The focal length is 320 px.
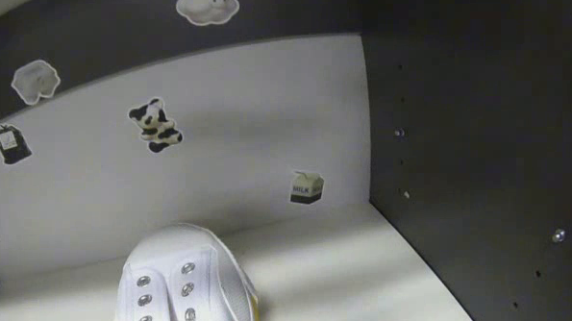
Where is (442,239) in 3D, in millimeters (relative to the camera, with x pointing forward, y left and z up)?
(226, -135, -66)

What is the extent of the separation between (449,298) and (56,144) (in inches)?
15.26

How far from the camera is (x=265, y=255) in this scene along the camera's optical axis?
29.2cm

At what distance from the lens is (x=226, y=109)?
10.82 inches

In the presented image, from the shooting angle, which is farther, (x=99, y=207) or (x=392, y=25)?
(x=99, y=207)

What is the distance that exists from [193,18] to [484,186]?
26.3cm

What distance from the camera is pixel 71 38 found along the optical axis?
0.201 meters

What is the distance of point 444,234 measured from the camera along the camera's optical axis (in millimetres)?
222

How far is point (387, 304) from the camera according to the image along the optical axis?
0.216 meters

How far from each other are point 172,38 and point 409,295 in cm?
31.7

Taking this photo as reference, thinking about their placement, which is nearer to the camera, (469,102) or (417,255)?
(469,102)

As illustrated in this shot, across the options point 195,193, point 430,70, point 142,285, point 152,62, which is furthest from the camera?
point 195,193

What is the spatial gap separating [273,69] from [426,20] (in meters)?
0.147

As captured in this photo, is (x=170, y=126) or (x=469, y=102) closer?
(x=469, y=102)

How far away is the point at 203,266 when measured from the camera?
0.164 m

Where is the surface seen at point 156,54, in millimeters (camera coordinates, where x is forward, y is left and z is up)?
(235, 105, 110)

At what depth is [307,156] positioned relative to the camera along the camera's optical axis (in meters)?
0.318

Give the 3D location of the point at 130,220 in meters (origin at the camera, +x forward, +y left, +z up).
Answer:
(0.286, 0.163, -0.068)

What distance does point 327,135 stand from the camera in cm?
31.5

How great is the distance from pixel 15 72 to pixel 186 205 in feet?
0.777

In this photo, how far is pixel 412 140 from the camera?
249mm

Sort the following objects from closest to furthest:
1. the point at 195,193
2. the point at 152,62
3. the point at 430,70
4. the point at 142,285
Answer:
the point at 142,285 → the point at 430,70 → the point at 152,62 → the point at 195,193

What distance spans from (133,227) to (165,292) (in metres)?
0.171
